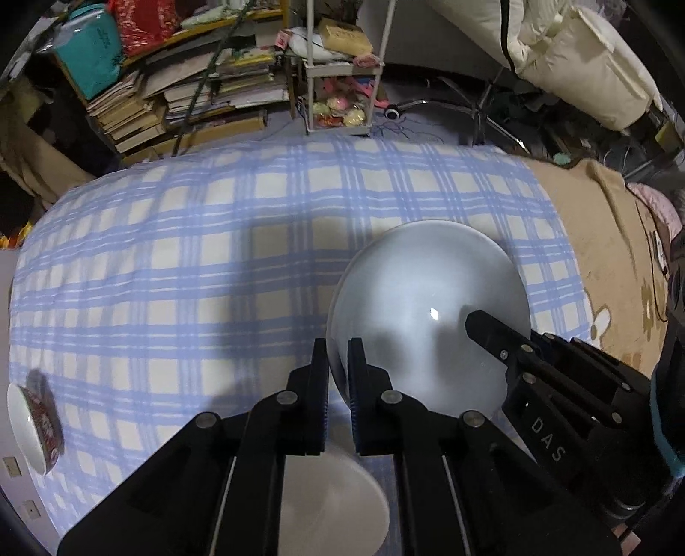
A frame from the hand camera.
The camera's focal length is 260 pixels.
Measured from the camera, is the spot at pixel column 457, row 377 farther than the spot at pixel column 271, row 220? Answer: No.
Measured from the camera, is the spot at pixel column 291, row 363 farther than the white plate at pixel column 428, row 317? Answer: Yes.
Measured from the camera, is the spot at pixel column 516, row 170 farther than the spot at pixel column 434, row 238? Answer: Yes.
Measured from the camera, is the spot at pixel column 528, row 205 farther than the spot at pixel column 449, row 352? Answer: Yes.
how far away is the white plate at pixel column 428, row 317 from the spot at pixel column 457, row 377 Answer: It's about 1.8 inches.
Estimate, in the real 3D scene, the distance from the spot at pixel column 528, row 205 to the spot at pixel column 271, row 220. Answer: Roughly 11.5 inches in a straight line.
